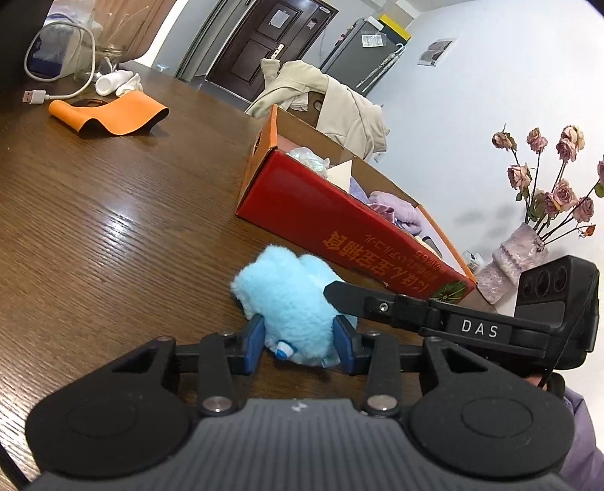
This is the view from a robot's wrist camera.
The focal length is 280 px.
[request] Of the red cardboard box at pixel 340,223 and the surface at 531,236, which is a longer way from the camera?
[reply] The surface at 531,236
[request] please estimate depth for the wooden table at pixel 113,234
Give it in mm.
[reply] 147mm
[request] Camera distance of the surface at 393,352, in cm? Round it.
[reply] 9cm
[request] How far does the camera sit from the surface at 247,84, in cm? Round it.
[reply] 385cm
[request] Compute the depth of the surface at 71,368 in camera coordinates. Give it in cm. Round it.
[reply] 8cm
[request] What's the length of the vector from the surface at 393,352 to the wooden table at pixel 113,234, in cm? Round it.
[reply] 17cm
